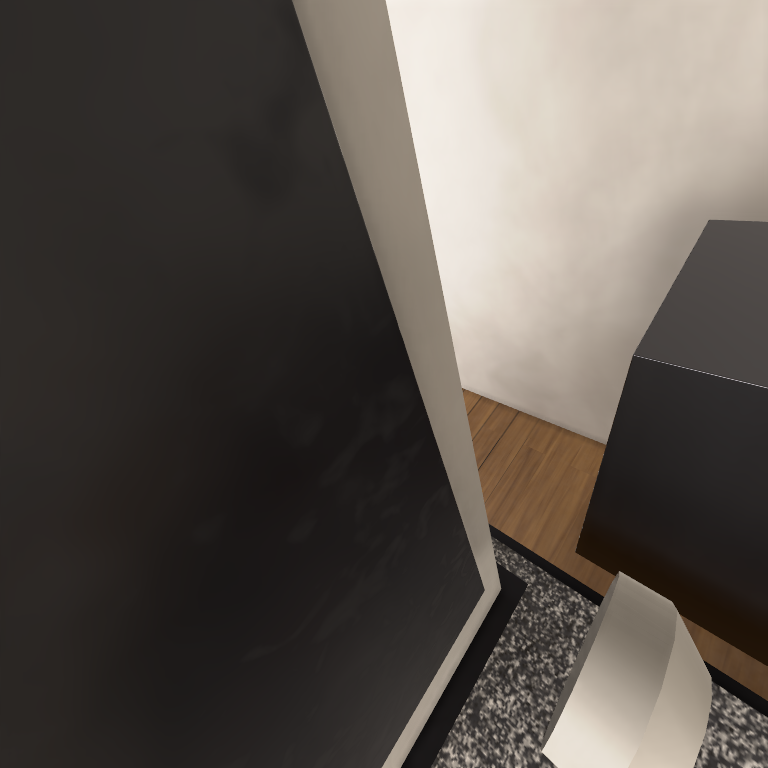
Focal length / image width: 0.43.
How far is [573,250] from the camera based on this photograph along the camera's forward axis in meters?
1.280

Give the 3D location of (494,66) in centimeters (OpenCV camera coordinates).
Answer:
(33.2, -95.4, 105.3)

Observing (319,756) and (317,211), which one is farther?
(319,756)

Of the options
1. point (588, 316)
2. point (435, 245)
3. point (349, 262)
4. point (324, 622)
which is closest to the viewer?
point (349, 262)

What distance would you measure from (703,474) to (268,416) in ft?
2.053

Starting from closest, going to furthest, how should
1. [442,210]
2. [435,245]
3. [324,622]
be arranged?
[324,622] → [442,210] → [435,245]

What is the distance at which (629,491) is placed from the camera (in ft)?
2.041

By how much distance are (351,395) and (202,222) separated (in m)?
0.075

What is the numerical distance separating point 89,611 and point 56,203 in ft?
0.317

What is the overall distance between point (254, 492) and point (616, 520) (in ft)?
2.708

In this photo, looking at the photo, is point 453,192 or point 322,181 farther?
point 453,192

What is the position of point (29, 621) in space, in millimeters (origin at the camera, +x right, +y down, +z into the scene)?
(-82, 55, 81)

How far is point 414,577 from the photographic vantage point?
0.249 metres

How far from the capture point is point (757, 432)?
0.400 meters

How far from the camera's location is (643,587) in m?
0.068

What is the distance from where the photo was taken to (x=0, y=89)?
5.4cm

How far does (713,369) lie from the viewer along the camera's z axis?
39.0 centimetres

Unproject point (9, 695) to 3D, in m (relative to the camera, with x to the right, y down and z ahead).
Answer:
(-0.089, 0.074, 0.083)

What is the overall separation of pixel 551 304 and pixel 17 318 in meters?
1.667

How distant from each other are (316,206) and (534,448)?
6.959 ft

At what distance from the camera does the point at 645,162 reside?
0.981 metres

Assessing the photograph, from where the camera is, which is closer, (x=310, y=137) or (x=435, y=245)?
(x=310, y=137)

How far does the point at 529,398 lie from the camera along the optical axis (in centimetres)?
203.4
